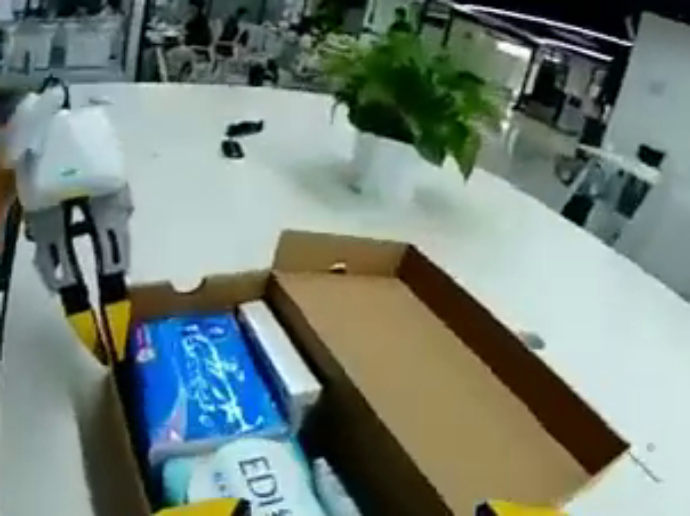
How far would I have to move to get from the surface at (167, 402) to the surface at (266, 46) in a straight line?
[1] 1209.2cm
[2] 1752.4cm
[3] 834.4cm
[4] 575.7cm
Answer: 4
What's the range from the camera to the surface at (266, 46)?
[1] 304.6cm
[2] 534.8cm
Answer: 2
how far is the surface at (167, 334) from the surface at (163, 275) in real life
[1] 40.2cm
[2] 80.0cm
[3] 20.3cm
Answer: 3
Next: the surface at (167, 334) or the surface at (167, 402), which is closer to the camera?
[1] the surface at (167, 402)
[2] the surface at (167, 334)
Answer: 1
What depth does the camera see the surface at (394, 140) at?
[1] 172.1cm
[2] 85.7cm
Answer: 2
